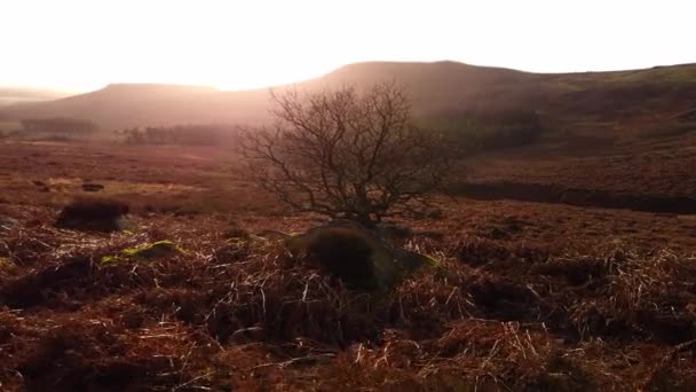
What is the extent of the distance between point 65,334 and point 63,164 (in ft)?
169

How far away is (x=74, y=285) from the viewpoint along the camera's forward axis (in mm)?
10172

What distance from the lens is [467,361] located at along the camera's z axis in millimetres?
7516

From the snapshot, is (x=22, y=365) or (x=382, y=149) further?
(x=382, y=149)

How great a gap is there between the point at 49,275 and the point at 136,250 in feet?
5.17

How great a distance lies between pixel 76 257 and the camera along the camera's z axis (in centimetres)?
1088

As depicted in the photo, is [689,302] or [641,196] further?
[641,196]

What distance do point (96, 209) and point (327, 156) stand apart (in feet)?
22.7

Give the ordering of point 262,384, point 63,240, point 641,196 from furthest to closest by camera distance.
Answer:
point 641,196 > point 63,240 > point 262,384

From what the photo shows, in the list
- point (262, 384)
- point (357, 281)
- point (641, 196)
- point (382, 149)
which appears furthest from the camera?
point (641, 196)

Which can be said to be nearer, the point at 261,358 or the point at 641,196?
the point at 261,358

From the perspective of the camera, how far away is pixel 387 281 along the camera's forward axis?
35.4ft

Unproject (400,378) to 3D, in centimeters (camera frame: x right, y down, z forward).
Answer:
(60, 211, 690)

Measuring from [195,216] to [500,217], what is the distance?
14.3 meters

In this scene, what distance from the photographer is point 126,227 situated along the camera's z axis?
16.7m

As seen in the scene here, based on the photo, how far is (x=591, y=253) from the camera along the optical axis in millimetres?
13836

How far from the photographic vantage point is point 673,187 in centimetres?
3966

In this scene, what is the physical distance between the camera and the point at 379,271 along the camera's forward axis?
10.9 meters

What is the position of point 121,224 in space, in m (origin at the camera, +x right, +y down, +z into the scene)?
(-6.32, 0.78, 16.67)

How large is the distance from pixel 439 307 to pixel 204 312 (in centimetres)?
388

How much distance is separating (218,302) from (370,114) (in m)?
11.5

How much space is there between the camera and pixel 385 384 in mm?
6652

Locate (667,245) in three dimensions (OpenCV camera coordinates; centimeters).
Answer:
(1171, 182, 2181)
